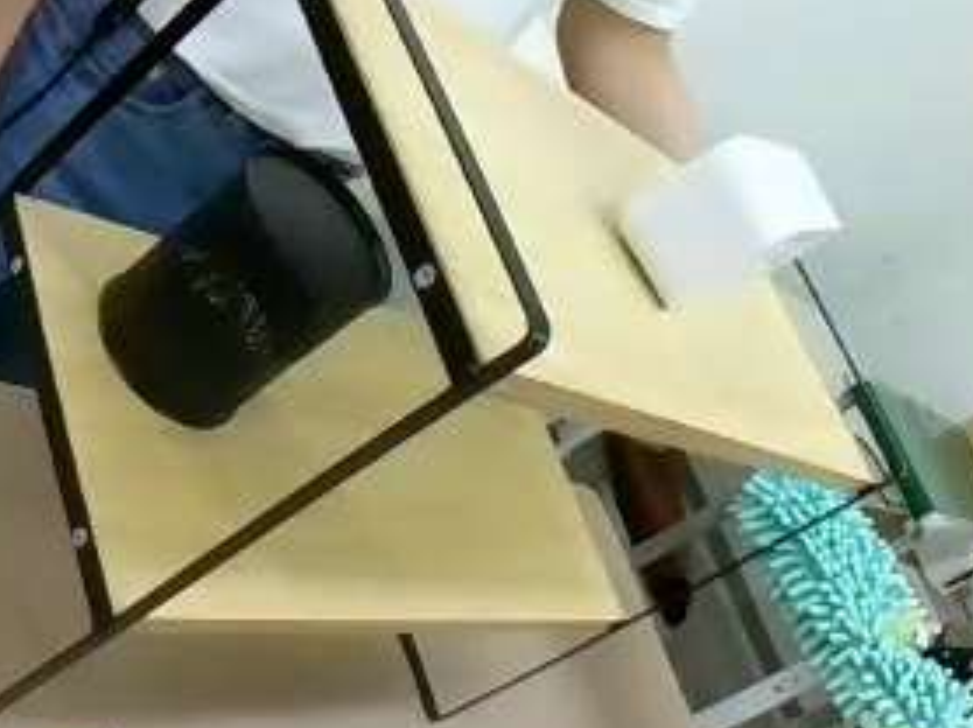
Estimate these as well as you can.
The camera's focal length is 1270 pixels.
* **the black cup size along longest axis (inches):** 4.8
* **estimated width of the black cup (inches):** 2.9
